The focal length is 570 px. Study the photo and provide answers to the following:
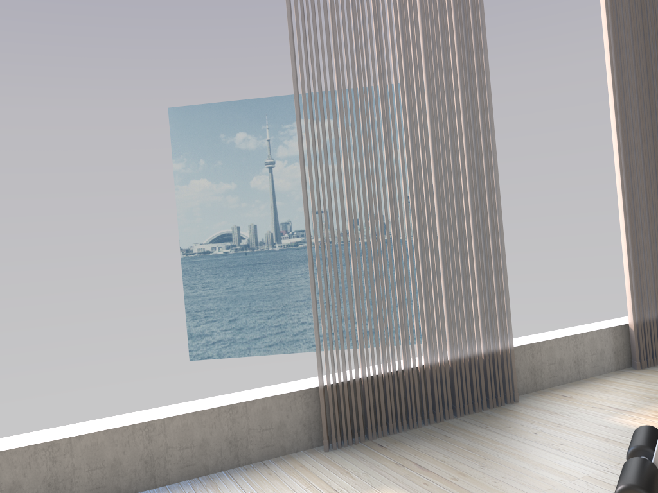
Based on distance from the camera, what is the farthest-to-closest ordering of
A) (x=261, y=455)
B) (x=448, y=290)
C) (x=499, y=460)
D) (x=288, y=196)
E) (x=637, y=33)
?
(x=288, y=196) → (x=637, y=33) → (x=448, y=290) → (x=261, y=455) → (x=499, y=460)

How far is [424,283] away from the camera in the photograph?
2703 mm

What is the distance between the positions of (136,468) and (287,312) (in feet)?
99.9

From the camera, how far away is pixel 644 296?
338 cm

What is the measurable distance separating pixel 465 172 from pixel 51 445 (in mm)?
2138

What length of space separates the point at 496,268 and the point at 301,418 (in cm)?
123

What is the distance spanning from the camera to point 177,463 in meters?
2.24

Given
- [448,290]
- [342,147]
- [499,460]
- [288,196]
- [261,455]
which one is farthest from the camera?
[288,196]

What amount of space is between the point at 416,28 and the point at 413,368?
162 centimetres

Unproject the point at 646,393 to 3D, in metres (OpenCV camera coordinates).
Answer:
(1.60, 0.74, 2.86)

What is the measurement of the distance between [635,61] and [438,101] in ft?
4.99

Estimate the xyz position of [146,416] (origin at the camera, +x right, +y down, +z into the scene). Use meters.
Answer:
(-0.72, 0.68, 2.26)

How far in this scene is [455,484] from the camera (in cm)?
200

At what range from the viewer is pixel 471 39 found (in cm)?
288

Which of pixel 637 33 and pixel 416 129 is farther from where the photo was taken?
pixel 637 33

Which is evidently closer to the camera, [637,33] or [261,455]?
[261,455]

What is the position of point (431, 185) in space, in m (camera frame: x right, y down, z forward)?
(0.49, -0.29, 2.73)

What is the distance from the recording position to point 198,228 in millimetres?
32796

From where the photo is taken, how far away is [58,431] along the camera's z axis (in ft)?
7.11

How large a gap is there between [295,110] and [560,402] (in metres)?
1.92

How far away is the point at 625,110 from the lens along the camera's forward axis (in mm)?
3374

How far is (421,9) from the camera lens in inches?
109

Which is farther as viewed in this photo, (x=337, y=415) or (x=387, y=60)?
(x=387, y=60)
